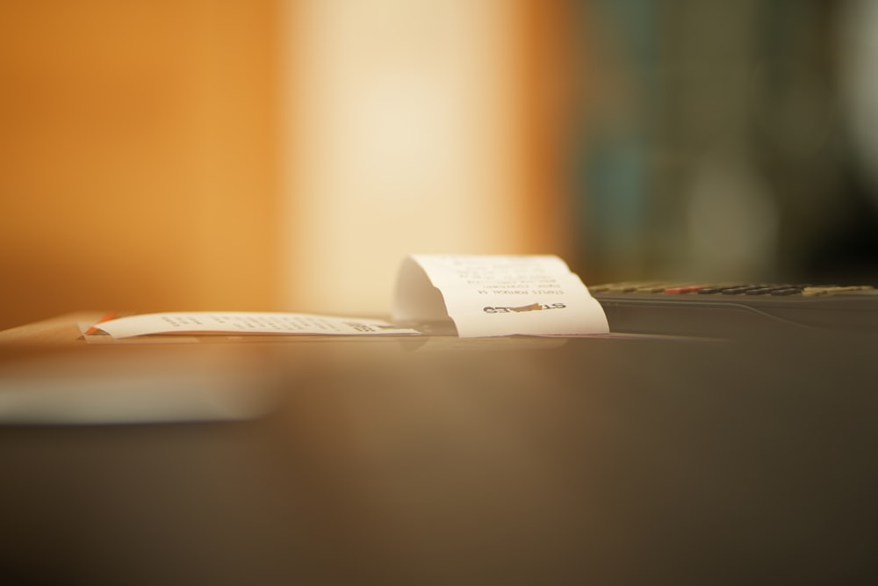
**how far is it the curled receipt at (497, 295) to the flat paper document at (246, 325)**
Straight line: 12.7 cm.

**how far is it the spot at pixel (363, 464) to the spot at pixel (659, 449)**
Straight line: 12.2 cm.

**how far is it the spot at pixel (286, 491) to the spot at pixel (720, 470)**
Straight line: 17.6 cm.

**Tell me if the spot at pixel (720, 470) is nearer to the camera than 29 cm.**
no

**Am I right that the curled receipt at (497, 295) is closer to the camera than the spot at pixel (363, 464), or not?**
no

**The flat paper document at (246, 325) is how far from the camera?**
I'd estimate 53.7 cm.

